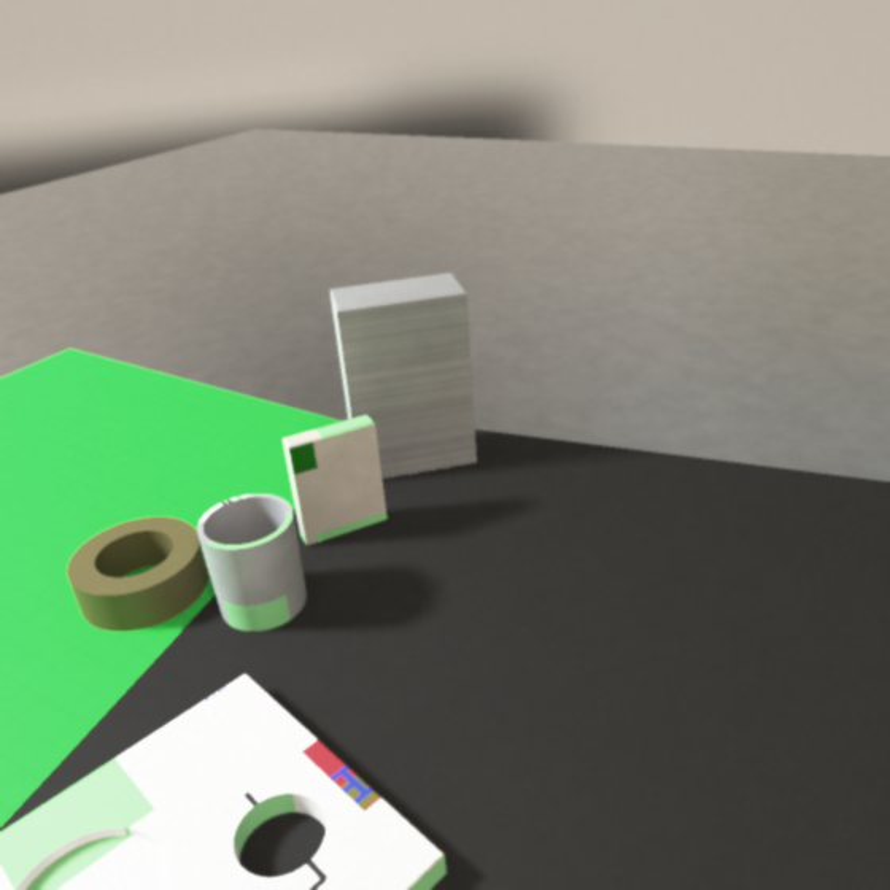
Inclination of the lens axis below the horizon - 30 degrees
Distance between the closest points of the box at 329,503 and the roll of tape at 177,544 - 4.4 cm
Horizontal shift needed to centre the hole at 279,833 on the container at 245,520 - 11.7 cm
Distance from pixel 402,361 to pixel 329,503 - 7.6 cm
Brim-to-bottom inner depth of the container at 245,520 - 3.8 cm
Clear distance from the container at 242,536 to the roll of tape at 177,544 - 1.2 cm
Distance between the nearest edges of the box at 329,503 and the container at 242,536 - 2.0 cm
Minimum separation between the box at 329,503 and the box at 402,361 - 2.7 cm
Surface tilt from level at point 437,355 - 90 degrees
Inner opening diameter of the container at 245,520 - 3.3 cm
